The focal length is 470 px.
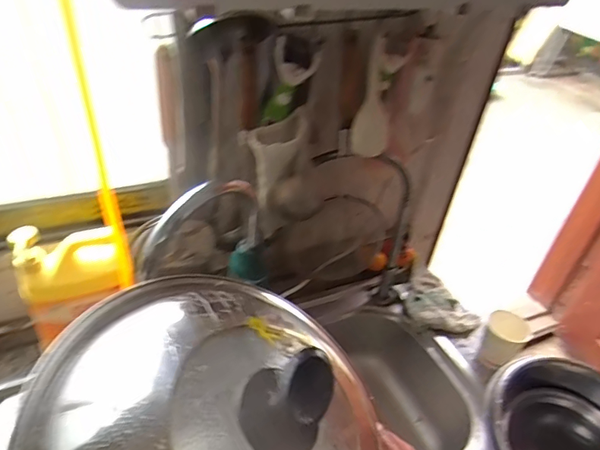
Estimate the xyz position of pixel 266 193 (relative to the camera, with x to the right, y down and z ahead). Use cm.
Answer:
(-5.3, -5.0, 75.1)

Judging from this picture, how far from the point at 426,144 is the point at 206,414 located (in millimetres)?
738

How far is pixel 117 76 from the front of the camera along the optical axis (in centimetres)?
66.9

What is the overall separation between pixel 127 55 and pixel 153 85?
0.164 ft

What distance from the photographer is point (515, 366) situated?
694 millimetres

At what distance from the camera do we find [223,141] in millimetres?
731

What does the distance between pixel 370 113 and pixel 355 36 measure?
0.120 meters

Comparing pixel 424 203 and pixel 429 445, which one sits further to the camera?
pixel 424 203

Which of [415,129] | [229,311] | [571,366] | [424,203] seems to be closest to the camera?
[229,311]

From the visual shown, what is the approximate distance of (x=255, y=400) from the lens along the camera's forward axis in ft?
1.119

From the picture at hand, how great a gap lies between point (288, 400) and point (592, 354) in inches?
81.93

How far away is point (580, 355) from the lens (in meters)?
2.004

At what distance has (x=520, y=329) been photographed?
2.653 feet

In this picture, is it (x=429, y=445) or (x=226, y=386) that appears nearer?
(x=226, y=386)

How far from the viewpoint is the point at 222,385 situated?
1.120ft

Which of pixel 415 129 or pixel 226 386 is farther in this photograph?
pixel 415 129

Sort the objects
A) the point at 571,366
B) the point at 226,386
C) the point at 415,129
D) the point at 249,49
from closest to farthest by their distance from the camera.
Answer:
the point at 226,386 → the point at 249,49 → the point at 571,366 → the point at 415,129

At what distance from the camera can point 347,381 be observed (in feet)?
1.404

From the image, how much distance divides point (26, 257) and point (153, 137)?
0.798ft

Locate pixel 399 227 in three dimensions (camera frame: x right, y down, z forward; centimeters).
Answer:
(19.0, 0.5, 90.0)

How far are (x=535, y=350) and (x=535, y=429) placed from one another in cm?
153.5

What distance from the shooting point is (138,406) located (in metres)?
0.316

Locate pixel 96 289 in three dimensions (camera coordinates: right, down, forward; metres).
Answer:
(-0.305, 0.096, 0.707)
